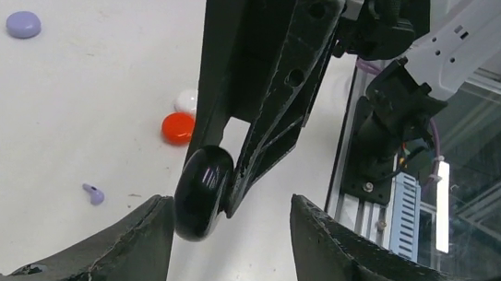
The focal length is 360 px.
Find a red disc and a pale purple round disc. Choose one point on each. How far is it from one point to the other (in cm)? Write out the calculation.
Red disc: at (179, 123), depth ~ 50.1 cm
Pale purple round disc: at (23, 25), depth ~ 56.0 cm
Difference in the image plane ~ 30.0 cm
Depth difference = 56.0 - 50.1 = 5.9 cm
Distance = sqrt(difference in the image plane**2 + depth difference**2) = sqrt(30.0**2 + 5.9**2) = 30.6 cm
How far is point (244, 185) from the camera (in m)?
0.191
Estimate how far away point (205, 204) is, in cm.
16.5
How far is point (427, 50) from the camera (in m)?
0.416
